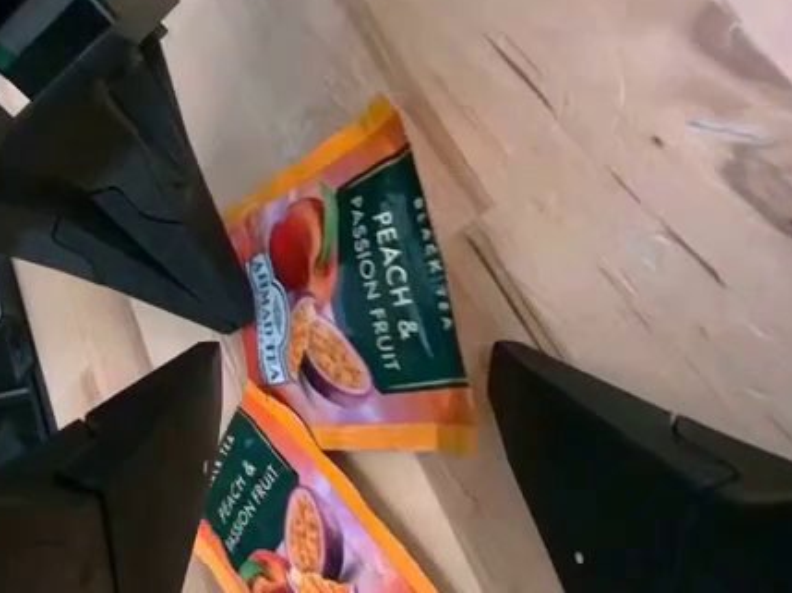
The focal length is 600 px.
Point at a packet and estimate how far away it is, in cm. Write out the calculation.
Pixel: (351, 351)
Edge pixels: (310, 154), (373, 447)
Size in the image = √((373 - 310)² + (447 - 154)²) = 300 px
Physical size ≈ 6.8 cm
Distance from the camera = focal length × physical size / size in the image = 600 × 6.8 / 300 = 13.6 cm
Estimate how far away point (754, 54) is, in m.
0.080
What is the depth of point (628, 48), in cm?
9.1
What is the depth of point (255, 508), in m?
0.161
